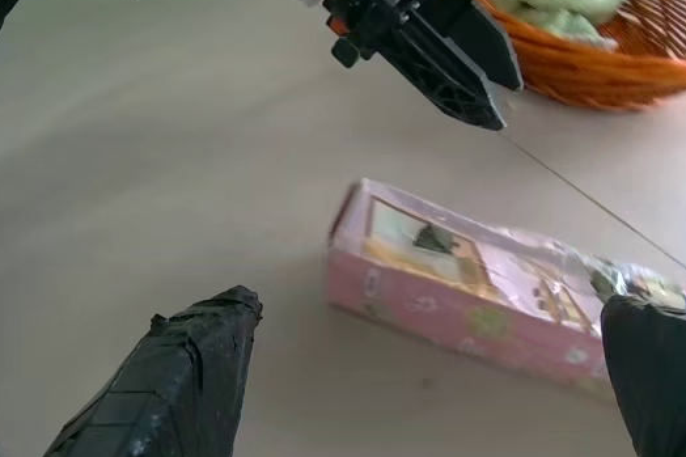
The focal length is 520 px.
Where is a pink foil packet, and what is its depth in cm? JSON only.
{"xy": [513, 299], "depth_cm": 23.5}
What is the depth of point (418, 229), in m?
0.255
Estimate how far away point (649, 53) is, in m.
0.470
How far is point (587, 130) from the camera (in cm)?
41.5
